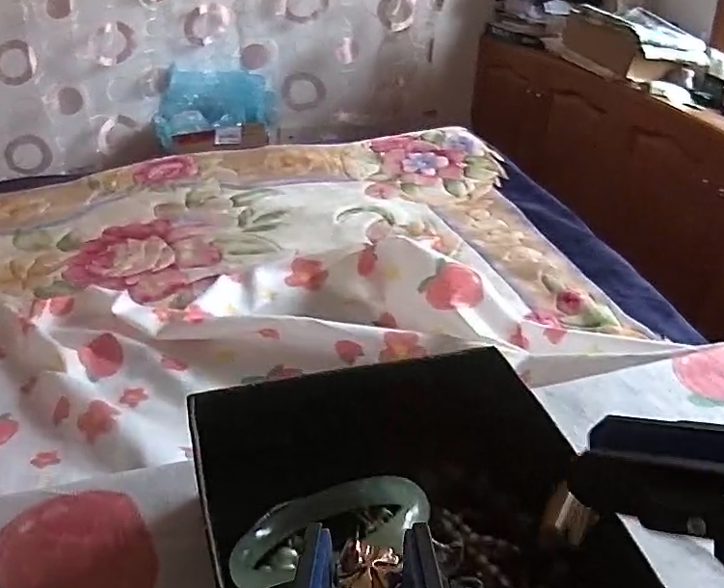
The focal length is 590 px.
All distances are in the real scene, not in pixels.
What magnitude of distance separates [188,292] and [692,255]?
4.099 ft

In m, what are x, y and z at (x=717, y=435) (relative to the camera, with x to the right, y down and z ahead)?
(0.098, 0.035, 0.139)

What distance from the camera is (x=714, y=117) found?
135.3 cm

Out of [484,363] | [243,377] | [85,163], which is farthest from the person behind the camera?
[85,163]

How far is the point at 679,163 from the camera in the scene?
4.563 feet

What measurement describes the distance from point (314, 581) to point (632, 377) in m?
0.288

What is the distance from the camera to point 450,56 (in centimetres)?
208.6

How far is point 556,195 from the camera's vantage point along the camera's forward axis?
1.875 m

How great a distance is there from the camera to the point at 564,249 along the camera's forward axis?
3.533 feet

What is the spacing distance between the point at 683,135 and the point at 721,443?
1504 millimetres

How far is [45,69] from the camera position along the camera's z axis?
1.589 m

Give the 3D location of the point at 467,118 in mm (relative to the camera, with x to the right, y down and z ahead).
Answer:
(408, -706, 2261)

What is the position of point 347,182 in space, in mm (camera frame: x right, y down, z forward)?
(-30, -235, 1237)

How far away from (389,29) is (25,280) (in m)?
1.530

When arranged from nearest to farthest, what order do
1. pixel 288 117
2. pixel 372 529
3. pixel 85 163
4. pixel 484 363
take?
pixel 372 529
pixel 484 363
pixel 85 163
pixel 288 117

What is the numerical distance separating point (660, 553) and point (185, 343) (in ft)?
2.038

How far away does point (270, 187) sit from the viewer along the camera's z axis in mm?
1187

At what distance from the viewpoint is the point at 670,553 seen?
0.221 meters

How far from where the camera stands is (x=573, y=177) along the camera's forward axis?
1.792m

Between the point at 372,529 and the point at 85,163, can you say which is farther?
the point at 85,163

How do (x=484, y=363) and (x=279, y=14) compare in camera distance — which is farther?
(x=279, y=14)

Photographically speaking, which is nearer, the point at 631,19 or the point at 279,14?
the point at 631,19

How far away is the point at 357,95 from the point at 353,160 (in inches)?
32.11
